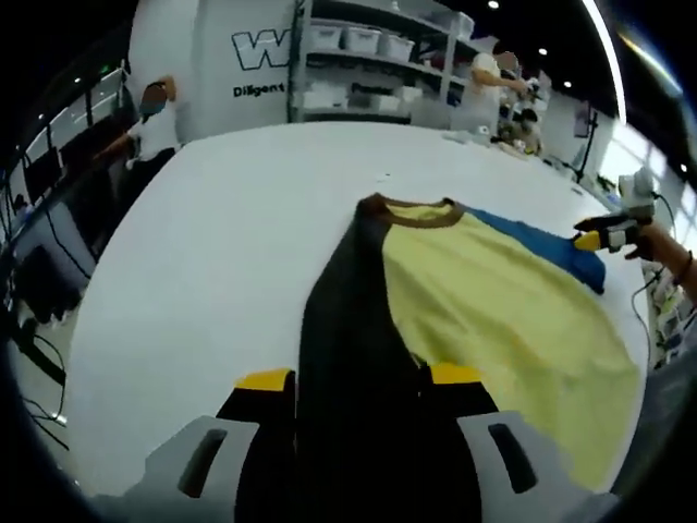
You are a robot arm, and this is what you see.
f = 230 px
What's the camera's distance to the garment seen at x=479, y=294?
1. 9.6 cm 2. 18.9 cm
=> 2
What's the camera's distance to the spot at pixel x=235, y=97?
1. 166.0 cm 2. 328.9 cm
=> 1
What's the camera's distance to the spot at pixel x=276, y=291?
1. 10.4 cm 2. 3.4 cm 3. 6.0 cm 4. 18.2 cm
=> 4
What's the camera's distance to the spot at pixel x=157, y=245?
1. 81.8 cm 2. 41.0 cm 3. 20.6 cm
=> 3
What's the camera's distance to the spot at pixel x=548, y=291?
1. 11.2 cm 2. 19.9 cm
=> 2
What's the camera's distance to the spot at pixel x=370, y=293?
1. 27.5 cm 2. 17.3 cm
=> 2
